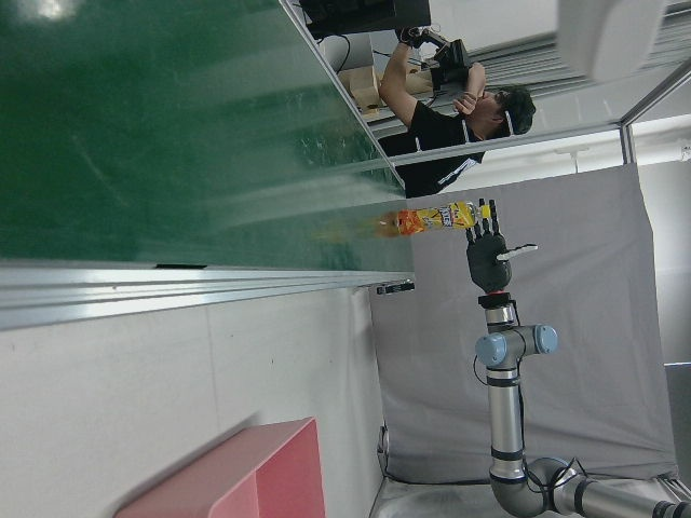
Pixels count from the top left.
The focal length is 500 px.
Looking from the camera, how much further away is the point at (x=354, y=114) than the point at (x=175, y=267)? about 0.563 m
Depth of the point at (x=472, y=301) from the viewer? about 1.727 m
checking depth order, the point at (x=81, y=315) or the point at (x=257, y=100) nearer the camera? the point at (x=81, y=315)
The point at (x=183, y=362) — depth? about 0.604 m
